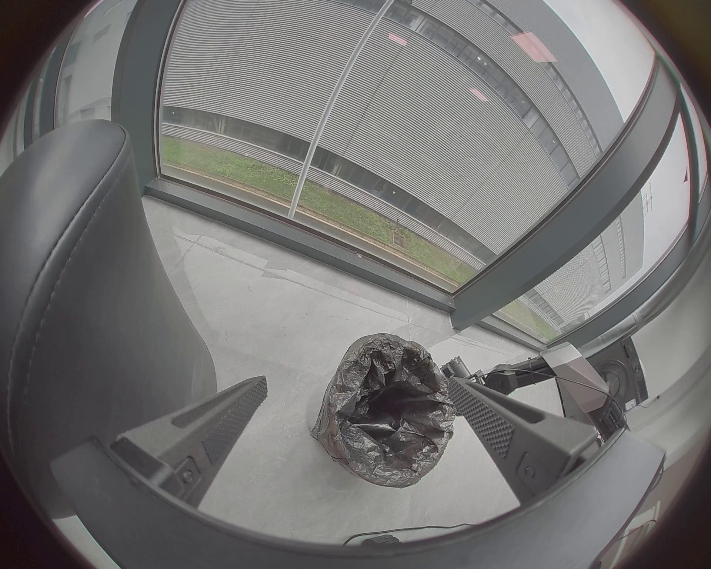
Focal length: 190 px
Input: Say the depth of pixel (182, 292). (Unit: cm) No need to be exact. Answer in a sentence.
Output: The depth of pixel (182, 292) is 39 cm.
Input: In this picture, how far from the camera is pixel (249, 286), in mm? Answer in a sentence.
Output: From the viewpoint of this photo, pixel (249, 286) is 497 mm away.
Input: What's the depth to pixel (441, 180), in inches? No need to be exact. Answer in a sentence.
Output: Pixel (441, 180) lies at roughly 20 in from the camera.
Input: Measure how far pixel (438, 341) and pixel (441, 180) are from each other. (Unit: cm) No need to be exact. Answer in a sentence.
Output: Taking depth into account, pixel (438, 341) and pixel (441, 180) are 59 cm apart.
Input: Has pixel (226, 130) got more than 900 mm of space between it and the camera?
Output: no
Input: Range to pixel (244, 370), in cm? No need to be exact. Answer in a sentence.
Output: Along the camera's viewing axis, pixel (244, 370) is 38 cm out.
